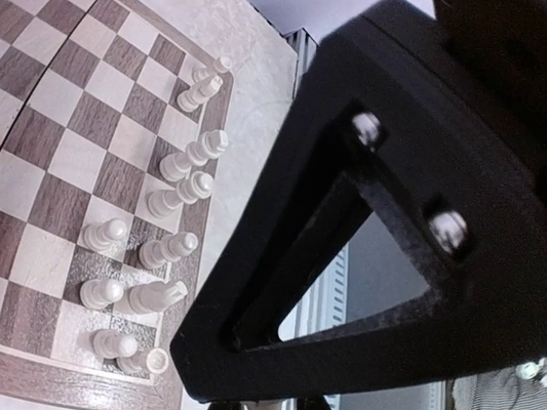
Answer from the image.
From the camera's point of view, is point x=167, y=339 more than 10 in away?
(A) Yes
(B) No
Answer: B
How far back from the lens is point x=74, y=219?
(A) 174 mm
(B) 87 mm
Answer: A
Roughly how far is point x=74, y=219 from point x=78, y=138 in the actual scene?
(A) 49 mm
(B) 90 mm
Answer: A
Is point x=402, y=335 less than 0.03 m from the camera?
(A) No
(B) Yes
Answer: A
